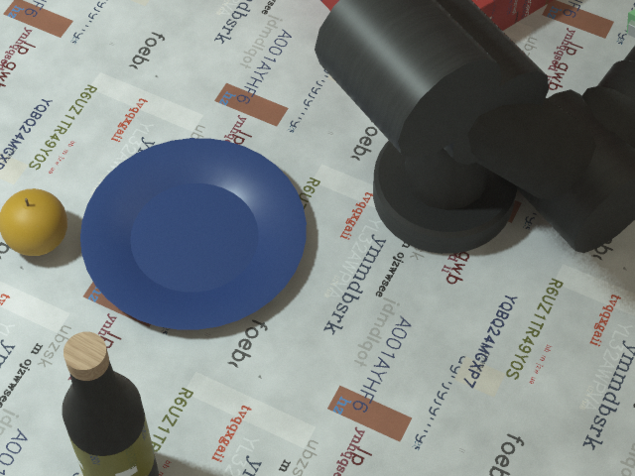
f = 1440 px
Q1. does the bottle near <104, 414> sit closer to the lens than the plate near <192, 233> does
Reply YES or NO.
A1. YES

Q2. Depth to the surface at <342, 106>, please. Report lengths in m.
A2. 1.40 m

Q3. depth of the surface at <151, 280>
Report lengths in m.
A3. 1.30 m

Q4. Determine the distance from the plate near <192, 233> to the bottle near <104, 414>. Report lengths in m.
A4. 0.30 m

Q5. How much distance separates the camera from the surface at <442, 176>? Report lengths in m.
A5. 1.26 m

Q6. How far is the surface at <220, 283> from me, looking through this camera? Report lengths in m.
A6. 1.30 m

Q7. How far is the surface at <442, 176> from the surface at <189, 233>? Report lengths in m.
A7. 0.24 m

